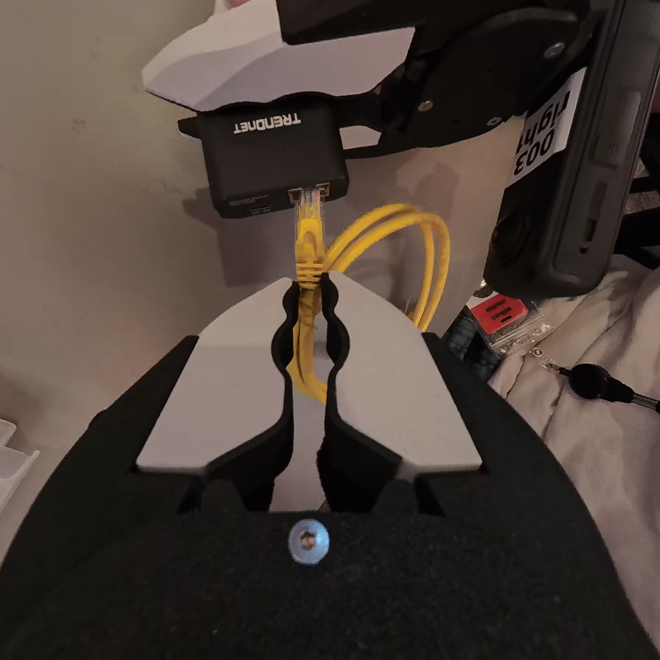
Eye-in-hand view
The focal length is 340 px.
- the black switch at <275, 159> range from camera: 119 millimetres
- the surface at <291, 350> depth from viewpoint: 107 millimetres
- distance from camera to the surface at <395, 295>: 262 millimetres
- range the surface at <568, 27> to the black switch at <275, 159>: 100 millimetres
